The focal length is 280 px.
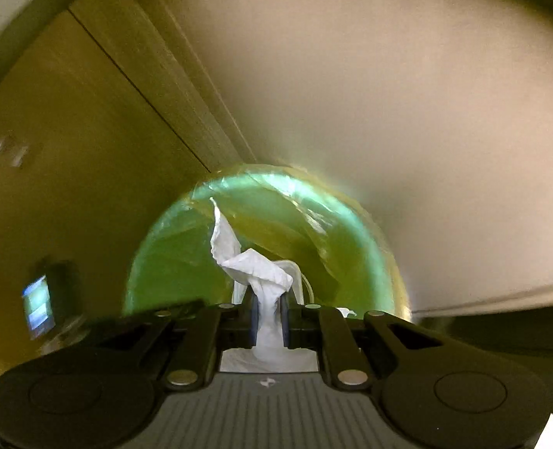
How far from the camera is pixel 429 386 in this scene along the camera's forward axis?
48 mm

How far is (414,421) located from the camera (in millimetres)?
40

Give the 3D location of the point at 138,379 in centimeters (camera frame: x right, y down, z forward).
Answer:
(-2.9, 3.3, 5.0)

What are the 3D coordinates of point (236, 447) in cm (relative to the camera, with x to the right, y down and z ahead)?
(-0.6, 3.8, 3.8)

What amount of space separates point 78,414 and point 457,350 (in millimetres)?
87

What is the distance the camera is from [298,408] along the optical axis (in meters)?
0.048

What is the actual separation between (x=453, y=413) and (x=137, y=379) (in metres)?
0.065

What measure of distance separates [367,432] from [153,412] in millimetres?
40

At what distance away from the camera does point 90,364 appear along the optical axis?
0.052 m

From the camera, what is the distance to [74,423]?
3.3 centimetres

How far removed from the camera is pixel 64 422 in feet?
0.106

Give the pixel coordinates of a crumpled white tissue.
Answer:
(252, 265)

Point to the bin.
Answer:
(171,265)

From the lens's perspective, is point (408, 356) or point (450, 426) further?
point (408, 356)

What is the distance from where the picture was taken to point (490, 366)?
1.95 inches

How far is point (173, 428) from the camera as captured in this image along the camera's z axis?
41mm

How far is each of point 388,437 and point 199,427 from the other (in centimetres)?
3.4
